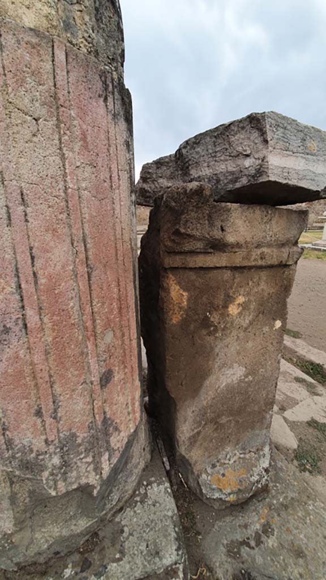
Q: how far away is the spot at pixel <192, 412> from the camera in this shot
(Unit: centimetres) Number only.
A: 103.4
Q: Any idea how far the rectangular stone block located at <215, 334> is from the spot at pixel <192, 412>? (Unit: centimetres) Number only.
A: 28.6
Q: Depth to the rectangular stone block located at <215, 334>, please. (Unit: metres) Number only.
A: 0.989
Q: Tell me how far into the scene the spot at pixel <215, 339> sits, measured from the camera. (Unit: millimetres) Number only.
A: 994
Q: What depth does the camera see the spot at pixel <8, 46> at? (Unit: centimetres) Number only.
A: 55.6
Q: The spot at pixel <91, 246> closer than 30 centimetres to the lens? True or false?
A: False.
